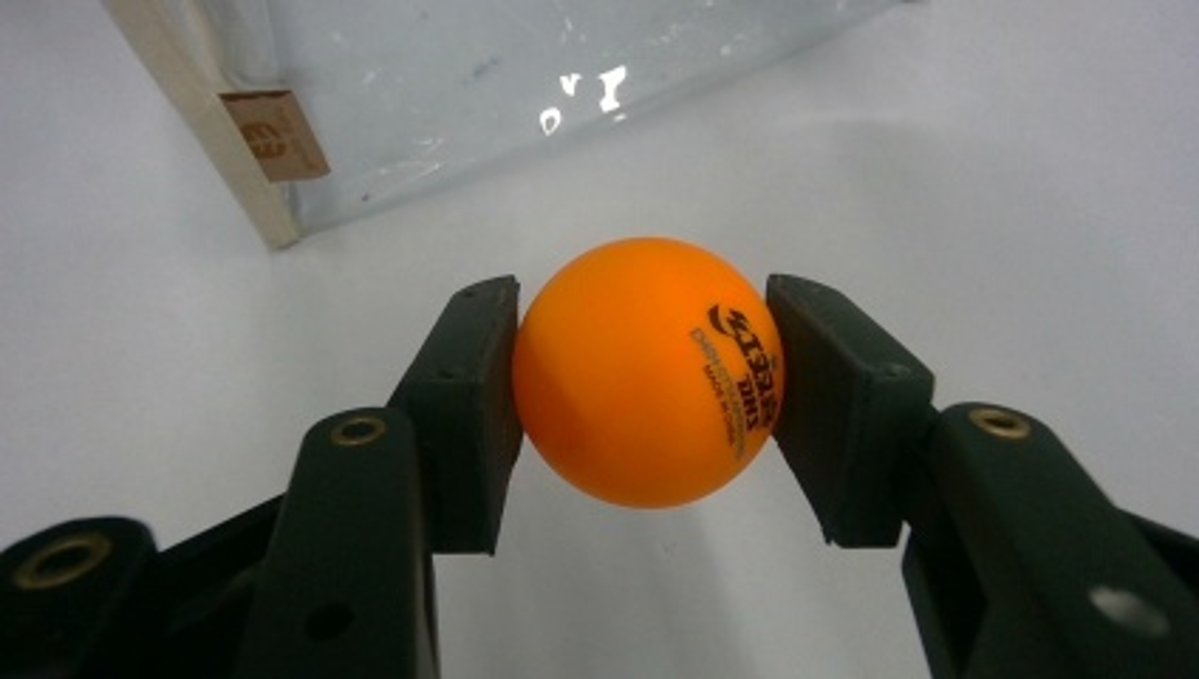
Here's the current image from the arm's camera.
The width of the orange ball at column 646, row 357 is 4 cm.
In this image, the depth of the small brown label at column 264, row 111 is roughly 16 cm.
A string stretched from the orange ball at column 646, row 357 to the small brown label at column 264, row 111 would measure 13 cm.
